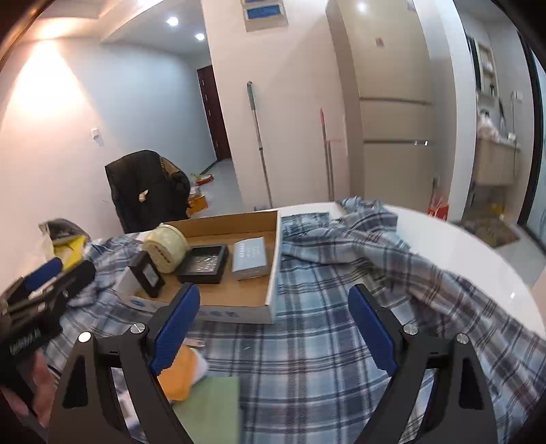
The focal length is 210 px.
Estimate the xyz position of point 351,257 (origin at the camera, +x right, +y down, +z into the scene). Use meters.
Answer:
(0.101, 0.037, 0.252)

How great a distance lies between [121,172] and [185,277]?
1400 mm

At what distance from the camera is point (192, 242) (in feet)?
1.227

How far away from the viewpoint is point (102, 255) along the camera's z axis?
0.379m

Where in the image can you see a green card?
(212,410)

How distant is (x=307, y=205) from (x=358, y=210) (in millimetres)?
126

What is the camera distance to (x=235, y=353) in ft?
0.631

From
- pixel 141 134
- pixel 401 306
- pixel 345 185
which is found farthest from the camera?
pixel 141 134

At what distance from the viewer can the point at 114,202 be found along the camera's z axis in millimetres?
1258

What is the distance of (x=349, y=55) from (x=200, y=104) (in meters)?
3.681

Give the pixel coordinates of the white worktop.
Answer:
[454, 246]

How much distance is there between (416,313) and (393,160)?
3.766 ft

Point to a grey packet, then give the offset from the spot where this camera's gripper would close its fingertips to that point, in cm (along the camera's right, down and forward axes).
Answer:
(250, 258), offset (-3.1, 0.5, 16.0)

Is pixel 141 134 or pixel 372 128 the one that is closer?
pixel 372 128

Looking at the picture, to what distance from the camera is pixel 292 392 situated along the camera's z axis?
0.147 m

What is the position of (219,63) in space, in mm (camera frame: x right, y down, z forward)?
(-406, -1276, 1222)

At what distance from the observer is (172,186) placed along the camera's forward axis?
1.370m

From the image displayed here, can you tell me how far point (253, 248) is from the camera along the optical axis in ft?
1.002

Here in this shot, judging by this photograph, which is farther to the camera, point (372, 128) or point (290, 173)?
point (290, 173)

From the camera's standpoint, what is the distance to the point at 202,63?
313.4 centimetres

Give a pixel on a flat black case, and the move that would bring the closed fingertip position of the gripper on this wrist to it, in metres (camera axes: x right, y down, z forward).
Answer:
(205, 264), offset (-0.101, 0.018, 0.172)
